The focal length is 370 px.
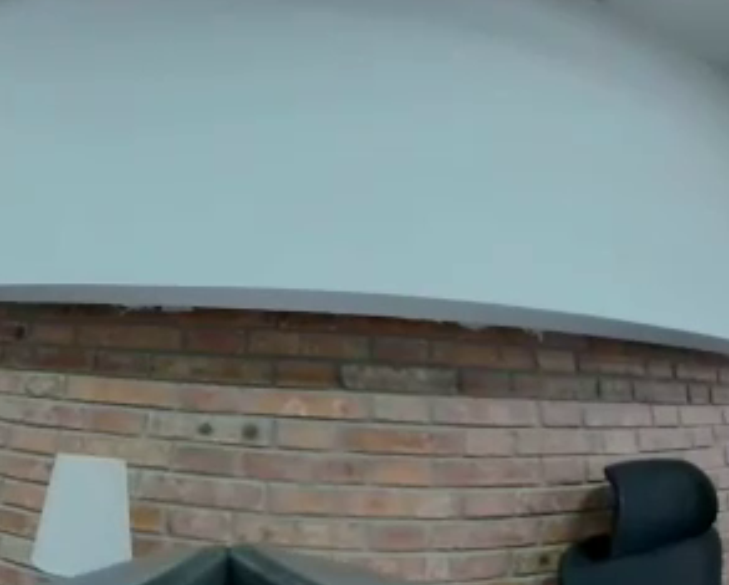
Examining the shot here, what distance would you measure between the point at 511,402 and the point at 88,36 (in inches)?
56.30

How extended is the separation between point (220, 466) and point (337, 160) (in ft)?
2.10

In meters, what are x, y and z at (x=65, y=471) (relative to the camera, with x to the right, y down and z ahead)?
(-0.410, 0.251, 0.374)

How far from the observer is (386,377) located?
0.75m

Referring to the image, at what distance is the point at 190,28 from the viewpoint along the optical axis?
89.3 cm

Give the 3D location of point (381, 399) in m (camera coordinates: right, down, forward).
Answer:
(0.039, 0.203, 0.726)

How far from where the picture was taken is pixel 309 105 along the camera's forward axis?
0.83 meters

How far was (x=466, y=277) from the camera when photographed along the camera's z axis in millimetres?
718

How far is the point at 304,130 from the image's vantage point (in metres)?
0.79

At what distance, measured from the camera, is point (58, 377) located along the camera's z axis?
571 mm

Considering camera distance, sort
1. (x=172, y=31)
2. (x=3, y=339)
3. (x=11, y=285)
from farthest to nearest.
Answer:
(x=172, y=31), (x=3, y=339), (x=11, y=285)

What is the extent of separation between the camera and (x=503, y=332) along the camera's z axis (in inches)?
33.88

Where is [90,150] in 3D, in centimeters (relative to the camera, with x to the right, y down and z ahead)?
(-55.1, -33.5, 65.1)

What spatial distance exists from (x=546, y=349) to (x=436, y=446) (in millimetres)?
354

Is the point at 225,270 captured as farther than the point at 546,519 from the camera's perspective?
No

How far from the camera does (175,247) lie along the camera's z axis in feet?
1.99

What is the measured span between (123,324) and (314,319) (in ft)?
1.31

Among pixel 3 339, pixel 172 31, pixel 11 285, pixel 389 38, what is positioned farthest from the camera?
pixel 389 38

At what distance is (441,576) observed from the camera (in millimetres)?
614

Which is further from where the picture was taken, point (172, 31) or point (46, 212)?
point (172, 31)

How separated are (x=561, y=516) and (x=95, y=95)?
55.61 inches

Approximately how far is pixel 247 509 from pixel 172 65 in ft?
3.39

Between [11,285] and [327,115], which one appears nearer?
[11,285]
